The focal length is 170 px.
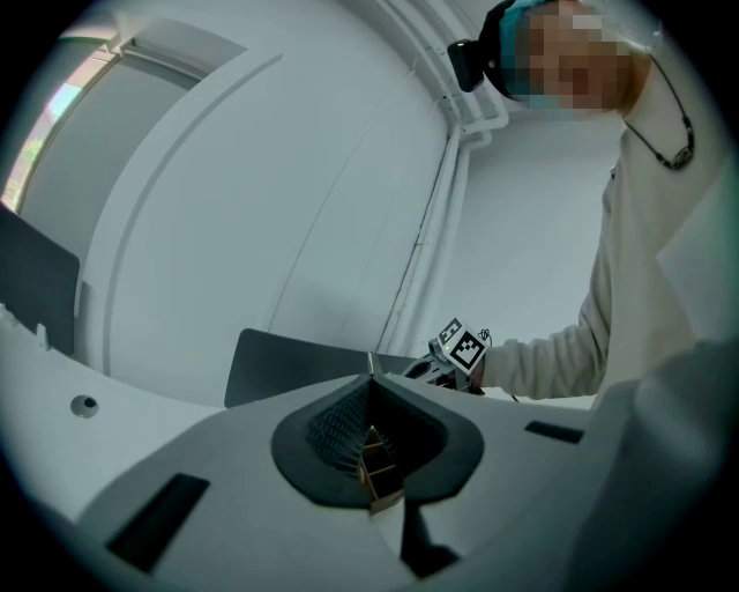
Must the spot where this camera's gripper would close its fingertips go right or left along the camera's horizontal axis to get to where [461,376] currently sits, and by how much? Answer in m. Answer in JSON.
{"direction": "right", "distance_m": 0.154}

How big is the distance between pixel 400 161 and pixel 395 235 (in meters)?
0.388

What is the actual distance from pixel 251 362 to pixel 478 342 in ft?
1.628

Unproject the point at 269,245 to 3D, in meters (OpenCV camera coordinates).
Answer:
(-0.293, -0.138, 0.460)

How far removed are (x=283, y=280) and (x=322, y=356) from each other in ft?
0.852

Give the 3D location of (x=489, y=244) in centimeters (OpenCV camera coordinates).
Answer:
(79.1, -32.2, 101.2)

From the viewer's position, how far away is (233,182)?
14.07 inches

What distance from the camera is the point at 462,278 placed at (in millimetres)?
1063

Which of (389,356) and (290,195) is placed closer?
(290,195)

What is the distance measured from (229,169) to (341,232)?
40.7 cm

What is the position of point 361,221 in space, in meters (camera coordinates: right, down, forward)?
(-0.032, -0.282, 0.659)

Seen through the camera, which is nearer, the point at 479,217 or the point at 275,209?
the point at 275,209

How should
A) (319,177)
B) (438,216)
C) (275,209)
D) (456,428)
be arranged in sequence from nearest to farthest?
(456,428) → (275,209) → (319,177) → (438,216)

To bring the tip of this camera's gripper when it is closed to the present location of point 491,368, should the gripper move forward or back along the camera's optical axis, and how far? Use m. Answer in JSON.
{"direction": "forward", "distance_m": 0.168}

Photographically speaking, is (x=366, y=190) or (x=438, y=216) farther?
(x=438, y=216)

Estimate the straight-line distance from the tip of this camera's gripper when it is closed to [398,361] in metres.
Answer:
0.668

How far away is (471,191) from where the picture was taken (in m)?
1.199

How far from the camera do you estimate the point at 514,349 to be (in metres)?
0.269

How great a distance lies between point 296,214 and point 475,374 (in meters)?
0.620

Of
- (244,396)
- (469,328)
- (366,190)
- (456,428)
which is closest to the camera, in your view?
(456,428)

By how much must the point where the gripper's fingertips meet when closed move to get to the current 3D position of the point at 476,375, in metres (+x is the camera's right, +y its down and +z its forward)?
(0.194, 0.104, 0.175)

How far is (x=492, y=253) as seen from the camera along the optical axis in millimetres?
983

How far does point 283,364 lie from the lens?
1.365ft

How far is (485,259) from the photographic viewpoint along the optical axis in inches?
39.43

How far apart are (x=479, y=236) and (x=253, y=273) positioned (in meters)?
1.302

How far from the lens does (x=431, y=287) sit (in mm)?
958

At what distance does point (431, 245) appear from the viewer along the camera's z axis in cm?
85.1
